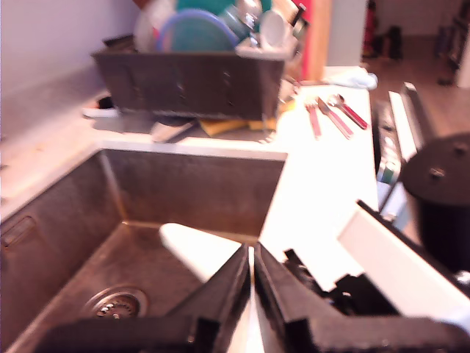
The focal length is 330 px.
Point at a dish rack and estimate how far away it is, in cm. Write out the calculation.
Pixel: (192, 77)
Edges: (99, 69), (277, 97)
Size in the image = √((277 − 99)² + (97 − 69)²) = 180 px
Actual size ≈ 32.1 cm
Distance from the camera = focal length × actual size / size in the image = 330 × 32.1 / 180 = 58.9 cm
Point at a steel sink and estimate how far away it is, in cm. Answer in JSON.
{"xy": [67, 221], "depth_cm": 58.8}
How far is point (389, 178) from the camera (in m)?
0.649
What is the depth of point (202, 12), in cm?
51.1
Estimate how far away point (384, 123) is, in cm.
82.3
